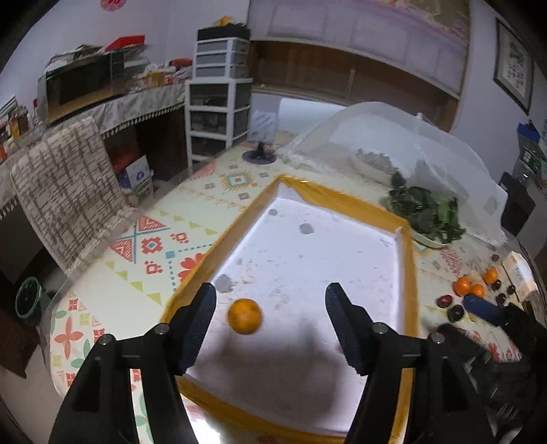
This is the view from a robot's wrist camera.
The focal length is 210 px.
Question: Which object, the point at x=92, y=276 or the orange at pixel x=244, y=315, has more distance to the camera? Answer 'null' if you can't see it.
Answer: point at x=92, y=276

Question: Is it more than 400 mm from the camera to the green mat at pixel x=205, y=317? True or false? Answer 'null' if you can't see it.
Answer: null

